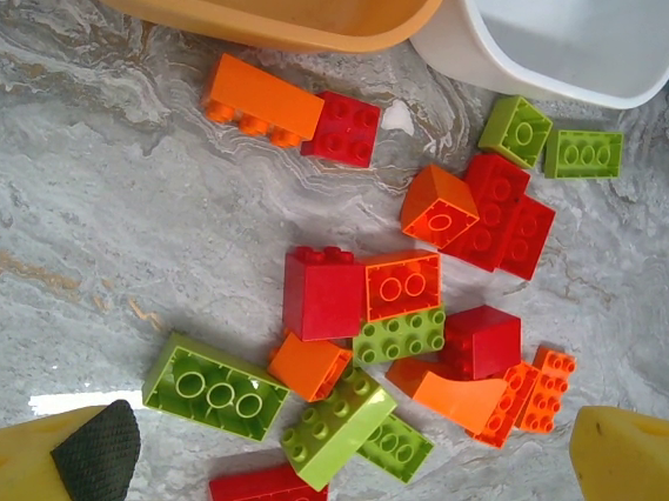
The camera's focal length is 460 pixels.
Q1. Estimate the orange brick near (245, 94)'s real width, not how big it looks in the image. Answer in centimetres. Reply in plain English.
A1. The orange brick near (245, 94) measures 3 cm across.

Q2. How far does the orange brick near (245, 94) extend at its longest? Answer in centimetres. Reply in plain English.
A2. The estimate for the length of the orange brick near (245, 94) is 5 cm.

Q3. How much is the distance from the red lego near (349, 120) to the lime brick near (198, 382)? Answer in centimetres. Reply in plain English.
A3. The red lego near (349, 120) and the lime brick near (198, 382) sit about 15 cm from each other.

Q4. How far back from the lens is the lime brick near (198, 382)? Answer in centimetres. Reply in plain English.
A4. From the viewpoint of this photo, the lime brick near (198, 382) is 22 cm away.

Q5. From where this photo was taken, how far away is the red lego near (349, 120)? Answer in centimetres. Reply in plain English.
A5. Relative to the camera, the red lego near (349, 120) sits at a depth of 23 cm.

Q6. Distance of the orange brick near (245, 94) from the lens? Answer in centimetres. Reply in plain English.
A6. The orange brick near (245, 94) is at a depth of 19 cm.

